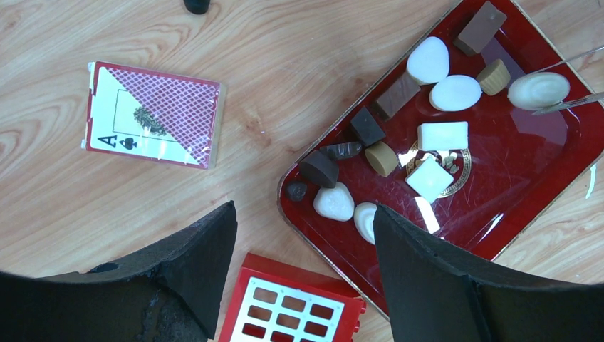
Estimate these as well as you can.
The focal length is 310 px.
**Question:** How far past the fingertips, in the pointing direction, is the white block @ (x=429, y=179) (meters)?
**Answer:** about 0.065 meters

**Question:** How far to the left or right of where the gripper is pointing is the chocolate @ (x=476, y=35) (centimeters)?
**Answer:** right: 12.9 centimeters

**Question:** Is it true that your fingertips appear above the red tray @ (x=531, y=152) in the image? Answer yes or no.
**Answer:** no

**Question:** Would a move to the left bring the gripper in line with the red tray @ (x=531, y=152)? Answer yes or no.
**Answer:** no

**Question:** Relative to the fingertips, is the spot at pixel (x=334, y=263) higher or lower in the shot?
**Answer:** lower

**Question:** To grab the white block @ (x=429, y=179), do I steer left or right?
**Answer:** right

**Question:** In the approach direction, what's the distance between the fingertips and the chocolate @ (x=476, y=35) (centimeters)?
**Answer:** about 14.7 centimeters

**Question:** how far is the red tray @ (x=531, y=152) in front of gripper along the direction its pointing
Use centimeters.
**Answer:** about 9.5 centimeters

